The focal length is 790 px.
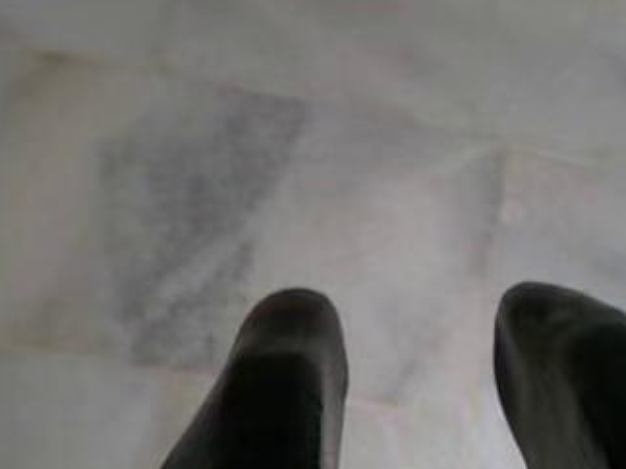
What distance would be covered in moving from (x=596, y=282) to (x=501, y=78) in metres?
0.200

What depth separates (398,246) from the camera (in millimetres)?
671

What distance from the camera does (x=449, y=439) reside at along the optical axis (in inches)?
25.54

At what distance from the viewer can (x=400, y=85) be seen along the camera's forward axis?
0.695 m

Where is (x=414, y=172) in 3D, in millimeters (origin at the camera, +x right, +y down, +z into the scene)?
(89, -53, 681)

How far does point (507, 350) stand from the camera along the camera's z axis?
0.095 m

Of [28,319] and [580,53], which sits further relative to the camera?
[580,53]

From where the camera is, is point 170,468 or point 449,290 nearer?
point 170,468

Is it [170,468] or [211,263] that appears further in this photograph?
[211,263]

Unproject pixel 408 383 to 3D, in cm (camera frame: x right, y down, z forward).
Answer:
(8.1, 12.6, 65.4)

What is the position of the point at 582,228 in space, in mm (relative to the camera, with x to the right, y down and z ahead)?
(236, -5, 676)

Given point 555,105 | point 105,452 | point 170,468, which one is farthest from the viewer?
point 555,105

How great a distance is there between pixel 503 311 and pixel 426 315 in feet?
1.880

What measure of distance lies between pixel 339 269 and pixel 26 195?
271mm

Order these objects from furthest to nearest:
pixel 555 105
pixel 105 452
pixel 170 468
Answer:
1. pixel 555 105
2. pixel 105 452
3. pixel 170 468

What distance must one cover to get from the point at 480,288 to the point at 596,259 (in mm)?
106

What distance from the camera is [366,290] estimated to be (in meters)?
0.664

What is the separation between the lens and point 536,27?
717 millimetres

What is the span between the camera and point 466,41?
2.319 ft

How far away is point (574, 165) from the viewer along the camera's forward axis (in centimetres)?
68.7

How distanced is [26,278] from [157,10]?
0.852ft

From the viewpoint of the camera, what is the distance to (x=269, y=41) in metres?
0.697

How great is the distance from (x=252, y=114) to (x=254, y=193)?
7.0 cm
